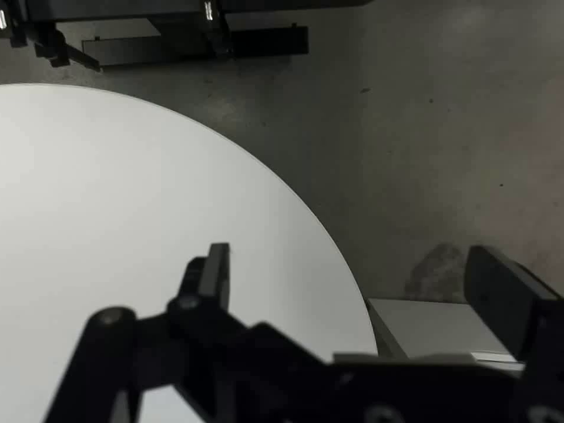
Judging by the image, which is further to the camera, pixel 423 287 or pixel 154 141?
pixel 423 287

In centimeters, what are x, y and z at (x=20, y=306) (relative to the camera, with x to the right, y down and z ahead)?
(-36.0, 13.1, 57.9)

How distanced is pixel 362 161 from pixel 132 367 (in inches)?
52.27

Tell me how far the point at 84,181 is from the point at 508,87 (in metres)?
1.281

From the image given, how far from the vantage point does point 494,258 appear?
0.144 m

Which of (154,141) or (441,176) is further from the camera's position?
(441,176)

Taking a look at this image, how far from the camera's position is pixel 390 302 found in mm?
1418

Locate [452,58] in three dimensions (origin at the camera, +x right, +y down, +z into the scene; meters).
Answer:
(0.513, -0.463, 1.327)

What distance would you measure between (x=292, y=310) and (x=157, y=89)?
0.997m

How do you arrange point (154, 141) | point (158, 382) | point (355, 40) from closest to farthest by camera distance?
point (158, 382), point (154, 141), point (355, 40)

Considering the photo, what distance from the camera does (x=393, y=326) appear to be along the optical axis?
1229mm

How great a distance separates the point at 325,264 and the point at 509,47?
1118 millimetres

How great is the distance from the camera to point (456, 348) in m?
1.124

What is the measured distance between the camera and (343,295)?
1.959 feet

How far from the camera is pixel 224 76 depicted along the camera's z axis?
1.337 m

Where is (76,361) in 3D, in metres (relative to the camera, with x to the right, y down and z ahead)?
(-0.045, 0.033, 0.093)

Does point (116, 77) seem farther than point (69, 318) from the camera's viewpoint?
Yes

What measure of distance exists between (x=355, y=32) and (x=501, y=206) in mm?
721

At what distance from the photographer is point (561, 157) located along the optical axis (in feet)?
4.557

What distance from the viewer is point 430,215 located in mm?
1413

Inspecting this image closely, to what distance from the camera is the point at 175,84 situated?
4.402 feet

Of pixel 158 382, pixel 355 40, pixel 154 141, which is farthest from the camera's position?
pixel 355 40

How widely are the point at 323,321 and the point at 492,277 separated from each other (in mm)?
478
